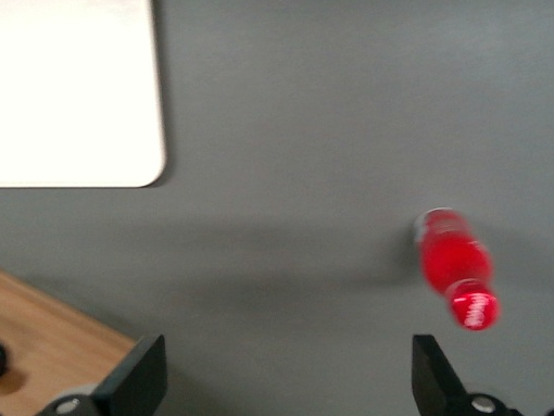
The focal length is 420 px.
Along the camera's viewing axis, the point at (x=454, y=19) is 383 millimeters out.
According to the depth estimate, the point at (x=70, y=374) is 469 millimeters from the camera.
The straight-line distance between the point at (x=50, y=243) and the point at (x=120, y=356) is 169 millimeters.
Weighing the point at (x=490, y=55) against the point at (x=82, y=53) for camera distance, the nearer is the point at (x=490, y=55).
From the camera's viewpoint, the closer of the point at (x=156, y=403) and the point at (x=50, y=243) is the point at (x=156, y=403).
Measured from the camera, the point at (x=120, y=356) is 519 millimeters away.
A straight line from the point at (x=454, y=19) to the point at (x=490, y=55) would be 50 millimeters long.
